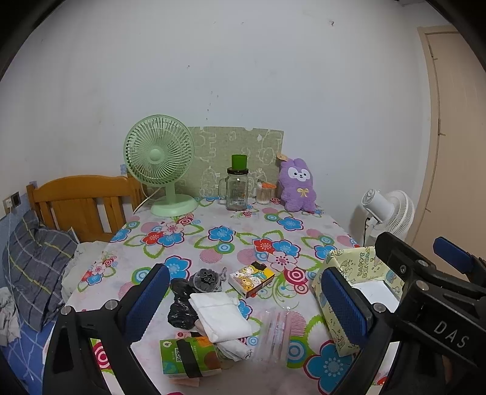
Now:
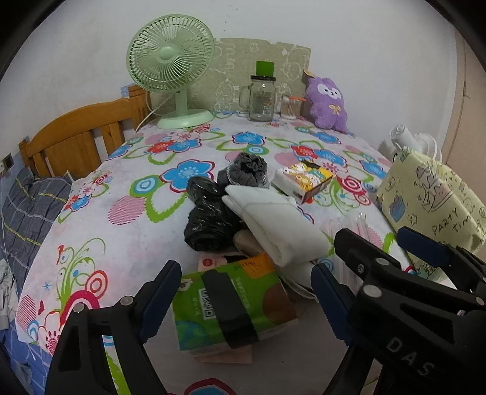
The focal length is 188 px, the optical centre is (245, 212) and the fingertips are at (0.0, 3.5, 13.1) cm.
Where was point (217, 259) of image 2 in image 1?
[186, 333]
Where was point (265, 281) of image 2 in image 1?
[207, 349]
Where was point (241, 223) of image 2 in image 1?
[198, 316]
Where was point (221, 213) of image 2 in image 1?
[188, 308]
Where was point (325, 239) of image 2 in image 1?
[252, 326]
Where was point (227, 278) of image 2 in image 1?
[189, 345]
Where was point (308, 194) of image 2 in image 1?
[250, 292]
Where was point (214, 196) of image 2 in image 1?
[184, 298]
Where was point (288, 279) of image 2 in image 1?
[221, 348]
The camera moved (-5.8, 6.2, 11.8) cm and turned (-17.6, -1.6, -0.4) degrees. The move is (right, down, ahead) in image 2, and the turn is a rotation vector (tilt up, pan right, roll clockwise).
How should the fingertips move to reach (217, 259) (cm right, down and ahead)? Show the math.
Same point in image 1: (186, 333)
Lens distortion: too large to triangulate
Estimated depth: about 16.0 cm
Right of the camera = (x - centre x) * depth / focal length = (217 - 245) * 16.0 / 188 = -2.4 cm
Down from the camera = (y - centre y) * depth / focal length = (259 - 212) * 16.0 / 188 = 4.0 cm
Offset = (right, down, depth) - fingertips = (-2.4, 4.0, 16.0) - (0.0, 3.5, 13.1) = (-2.4, 0.5, 2.9) cm
Would the fingertips close on that exact spot? no
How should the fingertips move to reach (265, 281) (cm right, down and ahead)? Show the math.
Same point in image 1: (207, 349)
Lens distortion: too large to triangulate
Estimated depth: about 11.4 cm
Right of the camera: about 1.3 cm
Down from the camera: about 4.4 cm
Offset = (right, down, depth) - fingertips = (1.3, 4.4, 11.4) - (0.0, 3.5, 13.1) = (1.3, 0.9, -1.7) cm
Would the fingertips close on that exact spot? yes
